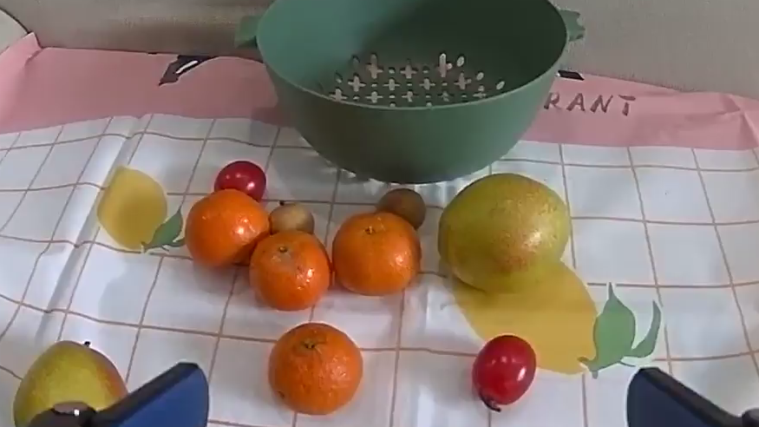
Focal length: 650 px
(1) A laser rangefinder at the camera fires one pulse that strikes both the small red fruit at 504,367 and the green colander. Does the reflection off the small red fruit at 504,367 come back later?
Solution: No.
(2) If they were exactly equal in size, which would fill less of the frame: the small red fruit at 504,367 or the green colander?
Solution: The green colander.
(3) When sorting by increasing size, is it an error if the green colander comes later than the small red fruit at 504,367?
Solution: No.
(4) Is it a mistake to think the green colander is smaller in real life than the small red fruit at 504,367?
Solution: Yes.
